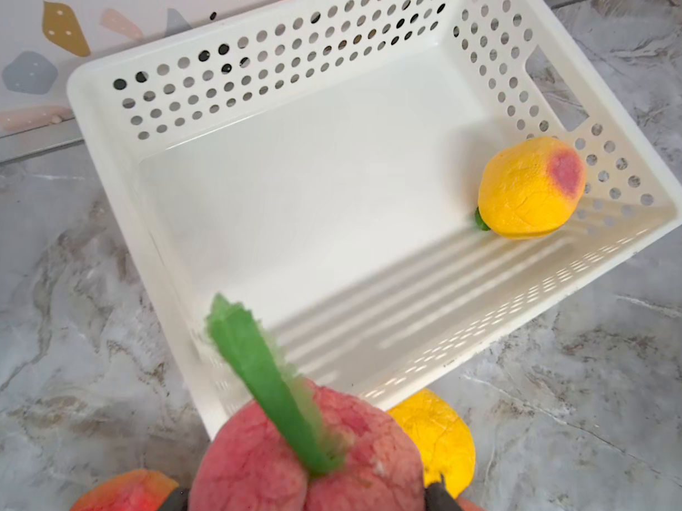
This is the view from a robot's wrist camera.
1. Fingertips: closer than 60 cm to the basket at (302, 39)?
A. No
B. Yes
B
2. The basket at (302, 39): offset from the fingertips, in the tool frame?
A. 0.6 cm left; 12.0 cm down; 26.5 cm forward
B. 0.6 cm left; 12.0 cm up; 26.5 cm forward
B
